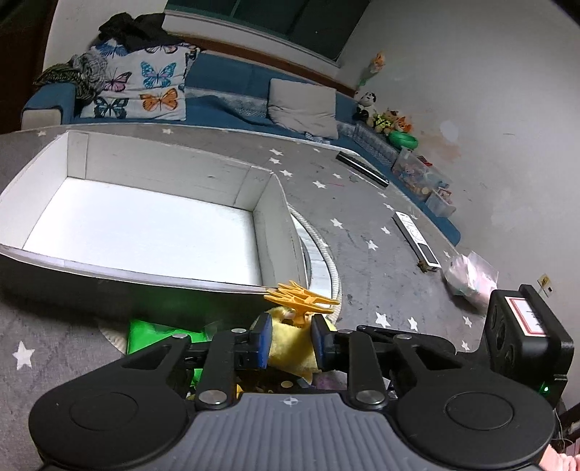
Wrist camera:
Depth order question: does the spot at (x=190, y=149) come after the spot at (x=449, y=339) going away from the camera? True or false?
False
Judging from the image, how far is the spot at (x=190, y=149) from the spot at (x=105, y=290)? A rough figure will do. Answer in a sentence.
My estimate is 0.20 m.
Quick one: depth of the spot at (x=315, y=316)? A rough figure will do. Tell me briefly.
Roughly 0.14 m from the viewpoint.
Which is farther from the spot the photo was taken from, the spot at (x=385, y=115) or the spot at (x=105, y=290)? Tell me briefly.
Probably the spot at (x=385, y=115).
